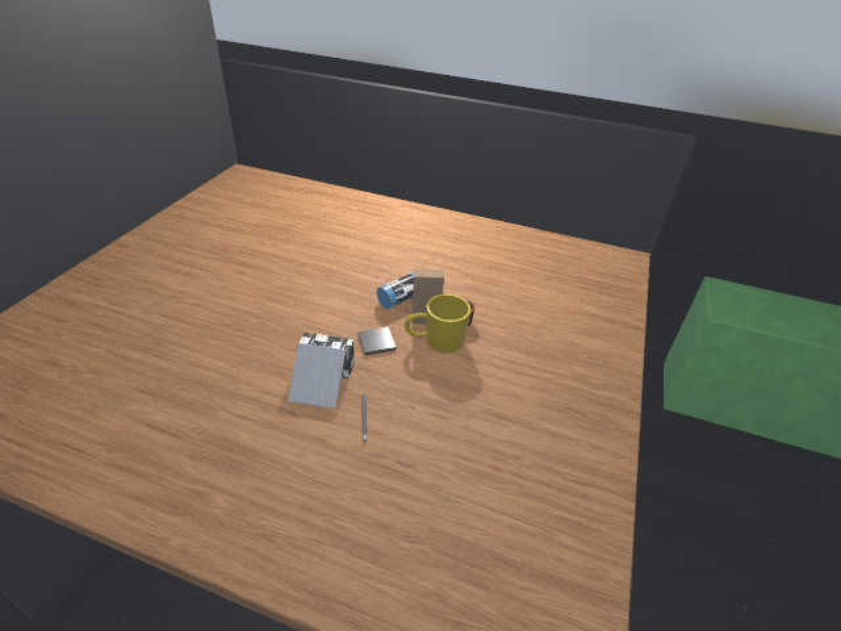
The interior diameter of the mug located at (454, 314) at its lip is 7 cm.
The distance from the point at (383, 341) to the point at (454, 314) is 15 cm.
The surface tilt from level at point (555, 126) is 90 degrees.
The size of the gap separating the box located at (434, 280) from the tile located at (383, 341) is 5 cm.
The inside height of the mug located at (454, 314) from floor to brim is 8 cm.
